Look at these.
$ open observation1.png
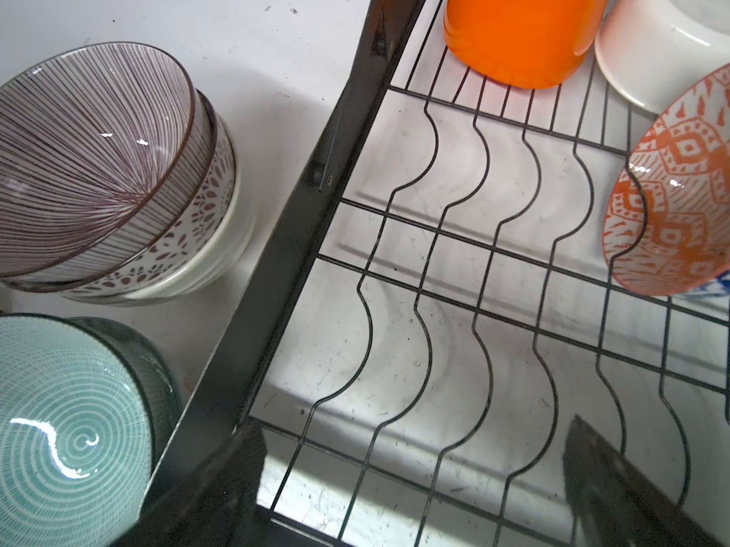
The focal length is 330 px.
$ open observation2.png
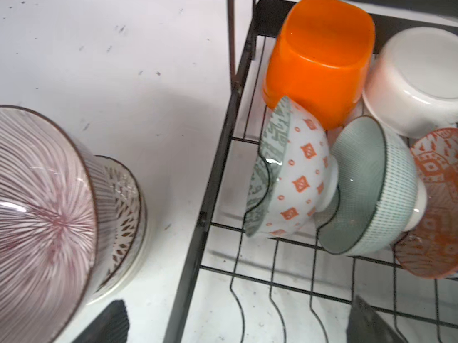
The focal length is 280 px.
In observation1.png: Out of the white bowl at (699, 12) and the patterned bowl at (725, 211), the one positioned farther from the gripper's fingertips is the white bowl.
